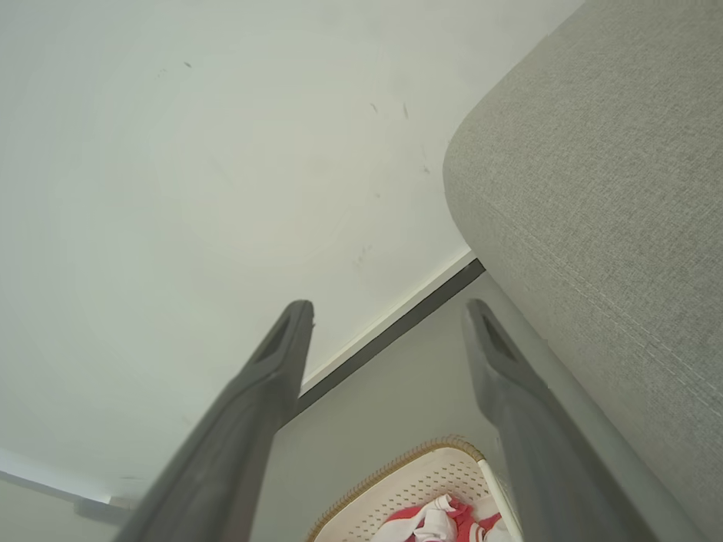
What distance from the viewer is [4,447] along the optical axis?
85.5cm

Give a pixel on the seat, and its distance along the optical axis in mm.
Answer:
(677,186), 192 mm

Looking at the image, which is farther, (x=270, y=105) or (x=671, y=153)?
(x=270, y=105)

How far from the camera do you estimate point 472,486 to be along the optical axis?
1.515 feet

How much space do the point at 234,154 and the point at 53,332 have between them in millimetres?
494

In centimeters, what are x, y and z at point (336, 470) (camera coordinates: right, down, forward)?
(-5.0, 39.7, 71.5)

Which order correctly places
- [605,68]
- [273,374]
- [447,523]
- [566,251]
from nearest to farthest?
[273,374], [566,251], [605,68], [447,523]

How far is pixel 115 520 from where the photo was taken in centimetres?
89.6

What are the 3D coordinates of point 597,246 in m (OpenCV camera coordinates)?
(0.150, -0.016, 0.225)

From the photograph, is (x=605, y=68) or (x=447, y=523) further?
(x=447, y=523)

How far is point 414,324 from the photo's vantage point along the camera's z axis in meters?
0.80

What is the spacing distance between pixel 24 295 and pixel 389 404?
0.68 m

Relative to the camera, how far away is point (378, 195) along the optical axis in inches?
25.67

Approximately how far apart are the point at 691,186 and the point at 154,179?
65.5 cm

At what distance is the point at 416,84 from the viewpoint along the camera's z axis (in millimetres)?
573

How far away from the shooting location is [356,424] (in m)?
0.76

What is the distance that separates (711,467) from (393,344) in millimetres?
680

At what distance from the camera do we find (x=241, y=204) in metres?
0.64

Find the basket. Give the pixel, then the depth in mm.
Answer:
(416, 480), 472 mm
